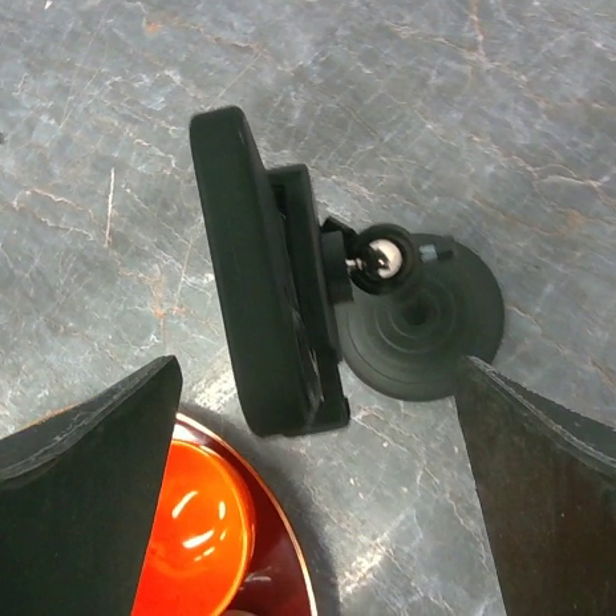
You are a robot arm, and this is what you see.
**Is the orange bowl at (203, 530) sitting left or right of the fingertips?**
Left

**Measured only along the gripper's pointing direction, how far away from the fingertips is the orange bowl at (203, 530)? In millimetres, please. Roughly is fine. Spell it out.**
Nineteen millimetres

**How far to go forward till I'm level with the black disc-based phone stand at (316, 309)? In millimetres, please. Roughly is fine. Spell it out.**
Twenty-eight millimetres

